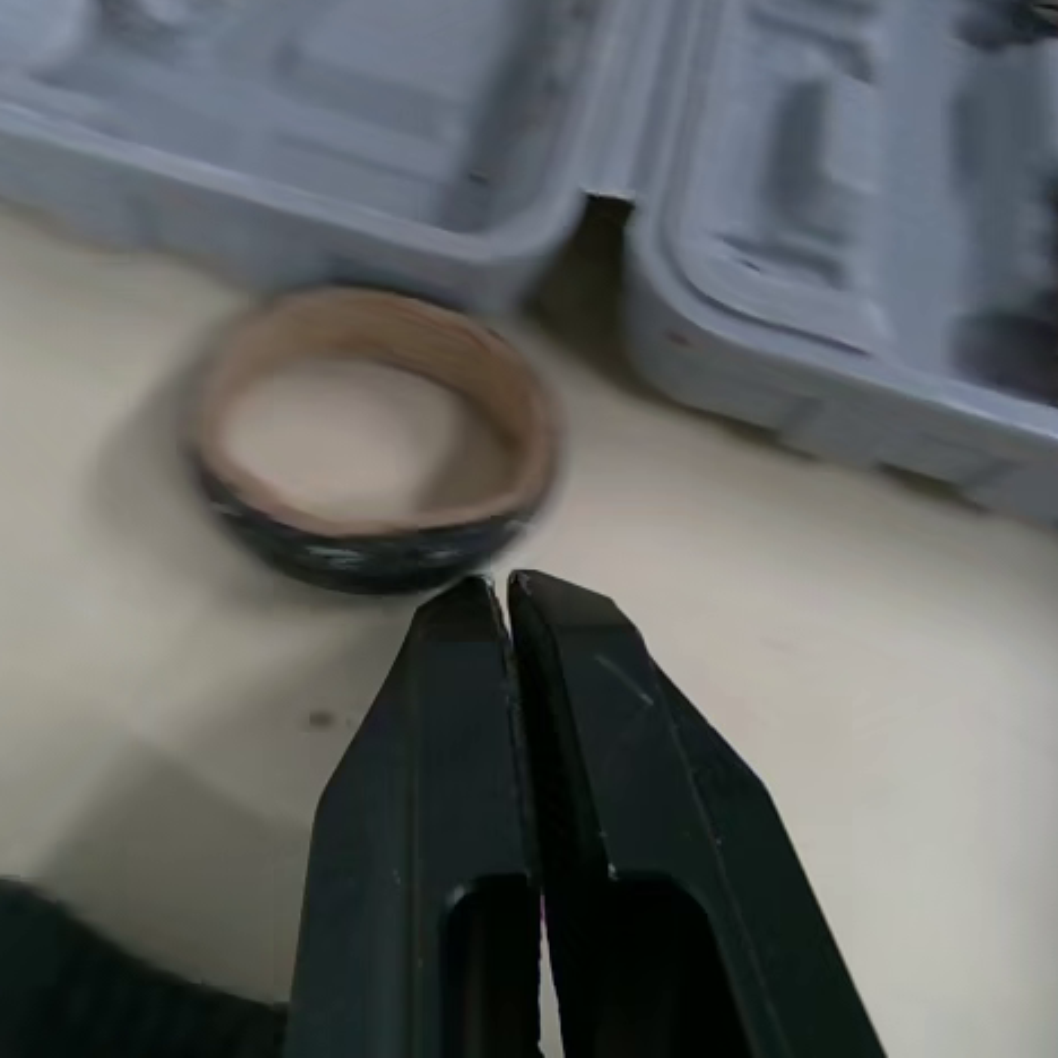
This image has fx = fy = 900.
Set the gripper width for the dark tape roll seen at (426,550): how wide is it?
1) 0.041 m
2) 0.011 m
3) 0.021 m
1
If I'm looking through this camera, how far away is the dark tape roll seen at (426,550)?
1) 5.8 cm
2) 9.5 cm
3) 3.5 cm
2
